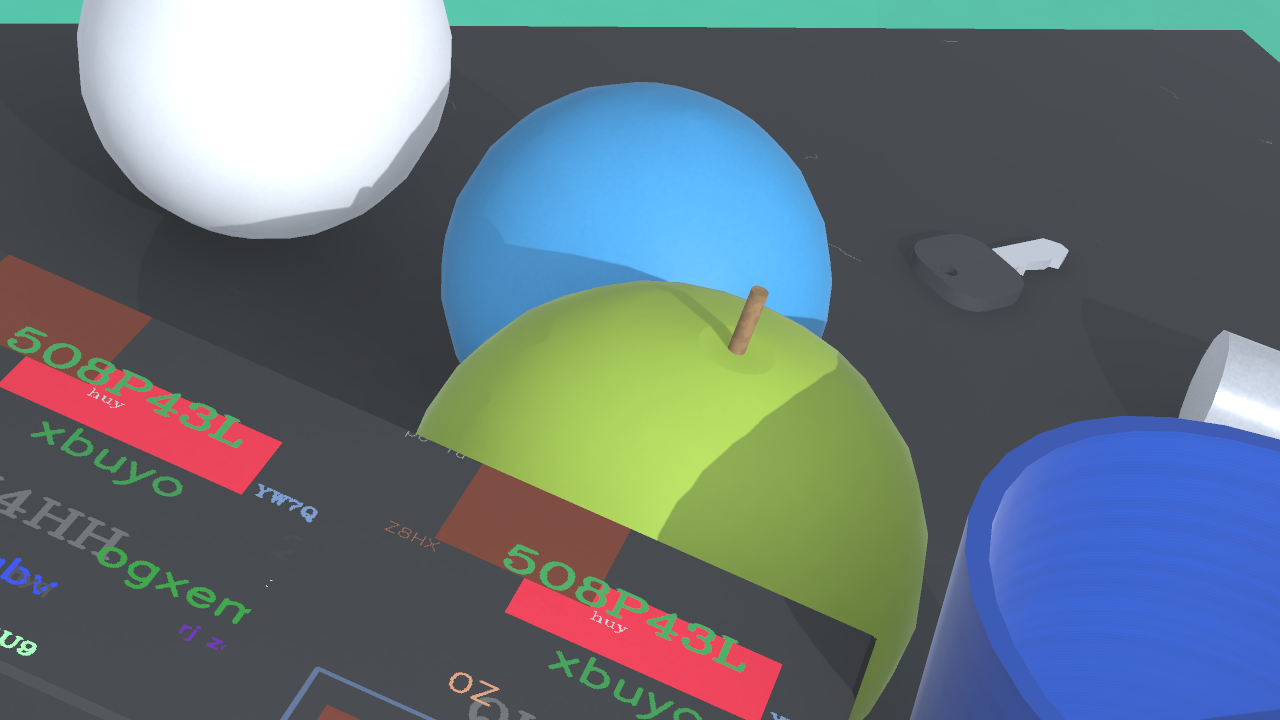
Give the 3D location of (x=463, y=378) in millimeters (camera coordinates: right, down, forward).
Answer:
(-25, 3, 359)

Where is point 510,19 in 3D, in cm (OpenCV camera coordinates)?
(-13.2, -34.7, 257.4)

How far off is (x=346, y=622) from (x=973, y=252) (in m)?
0.282

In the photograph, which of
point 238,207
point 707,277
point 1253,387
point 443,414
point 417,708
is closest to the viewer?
point 417,708

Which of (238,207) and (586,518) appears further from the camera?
(238,207)

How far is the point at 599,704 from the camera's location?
11.16 inches

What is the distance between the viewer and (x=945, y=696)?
0.293 meters

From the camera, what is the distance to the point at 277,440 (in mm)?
304

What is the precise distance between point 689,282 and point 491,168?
42 mm

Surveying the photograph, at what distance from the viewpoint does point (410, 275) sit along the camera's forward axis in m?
0.473

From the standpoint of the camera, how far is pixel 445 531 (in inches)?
11.80

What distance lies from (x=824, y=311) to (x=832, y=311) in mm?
86

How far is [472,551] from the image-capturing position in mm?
298

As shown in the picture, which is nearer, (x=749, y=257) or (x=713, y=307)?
(x=713, y=307)

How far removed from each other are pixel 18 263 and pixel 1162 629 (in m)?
0.159

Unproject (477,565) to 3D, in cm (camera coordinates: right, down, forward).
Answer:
(-1.9, 2.4, 29.7)

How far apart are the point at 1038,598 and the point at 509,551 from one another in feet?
0.248

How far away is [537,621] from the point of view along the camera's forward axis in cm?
29.2

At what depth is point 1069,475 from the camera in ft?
1.056

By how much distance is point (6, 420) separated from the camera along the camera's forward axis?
11.49 inches

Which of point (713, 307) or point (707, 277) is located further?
point (707, 277)

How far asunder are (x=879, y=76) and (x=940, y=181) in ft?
0.146

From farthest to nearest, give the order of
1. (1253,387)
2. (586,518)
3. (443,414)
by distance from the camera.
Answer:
(1253,387) → (443,414) → (586,518)
